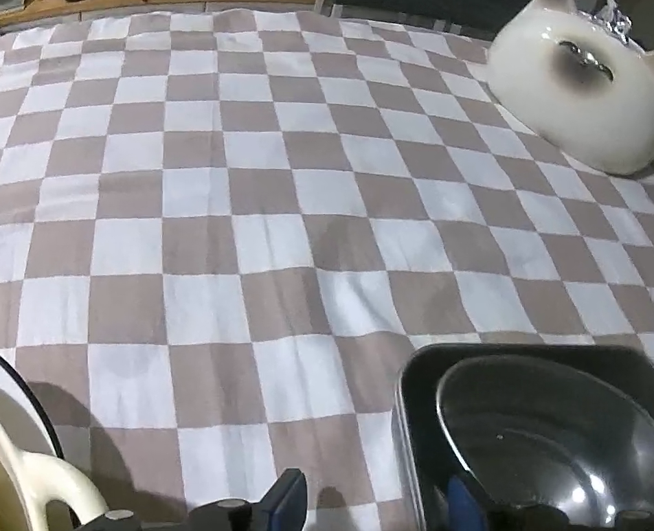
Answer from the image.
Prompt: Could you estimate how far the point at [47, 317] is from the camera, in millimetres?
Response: 217

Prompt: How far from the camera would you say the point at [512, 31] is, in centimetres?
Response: 40.2

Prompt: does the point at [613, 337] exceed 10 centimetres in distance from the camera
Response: yes

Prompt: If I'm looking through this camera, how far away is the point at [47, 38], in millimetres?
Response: 393

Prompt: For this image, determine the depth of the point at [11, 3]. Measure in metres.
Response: 1.590

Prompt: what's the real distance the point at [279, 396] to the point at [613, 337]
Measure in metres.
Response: 0.201

